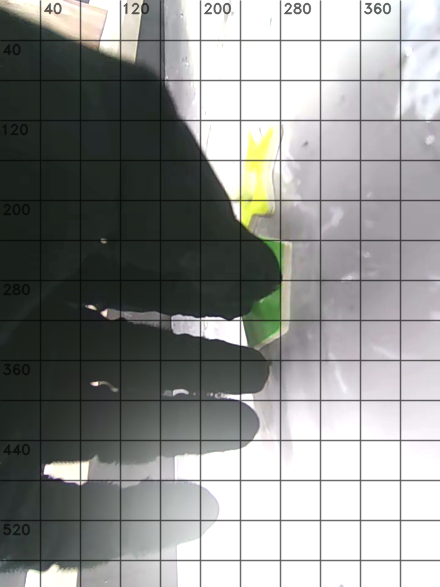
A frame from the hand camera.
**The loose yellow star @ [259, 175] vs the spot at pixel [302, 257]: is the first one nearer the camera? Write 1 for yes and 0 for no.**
0

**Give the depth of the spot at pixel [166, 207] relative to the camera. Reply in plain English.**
Around 6.4 cm.

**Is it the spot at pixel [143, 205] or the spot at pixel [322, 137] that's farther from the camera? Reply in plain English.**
The spot at pixel [322, 137].

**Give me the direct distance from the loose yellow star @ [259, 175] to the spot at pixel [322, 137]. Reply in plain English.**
~3.8 cm

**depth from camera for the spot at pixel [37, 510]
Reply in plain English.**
9.7 cm.

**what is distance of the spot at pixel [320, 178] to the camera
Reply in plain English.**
Estimated at 9.3 cm.

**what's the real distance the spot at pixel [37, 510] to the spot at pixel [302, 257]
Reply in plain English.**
About 11.1 cm, straight-line.

